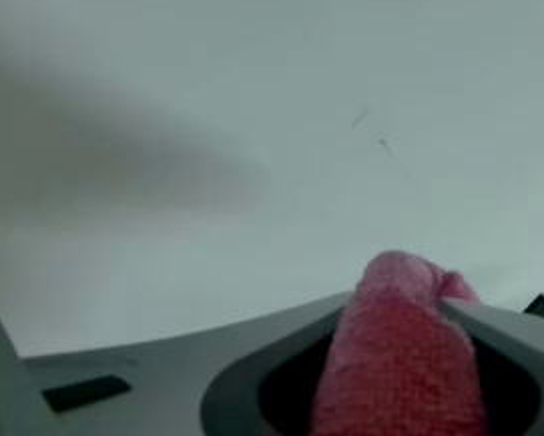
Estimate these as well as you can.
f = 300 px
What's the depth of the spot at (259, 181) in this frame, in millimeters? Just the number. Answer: 214
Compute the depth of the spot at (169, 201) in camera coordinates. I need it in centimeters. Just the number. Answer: 21.6
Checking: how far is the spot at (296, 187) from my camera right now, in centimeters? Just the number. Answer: 21.8
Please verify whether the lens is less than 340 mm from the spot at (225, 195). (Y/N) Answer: Y
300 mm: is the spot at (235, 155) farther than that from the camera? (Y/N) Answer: N
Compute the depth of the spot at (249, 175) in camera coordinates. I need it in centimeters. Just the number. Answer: 21.1
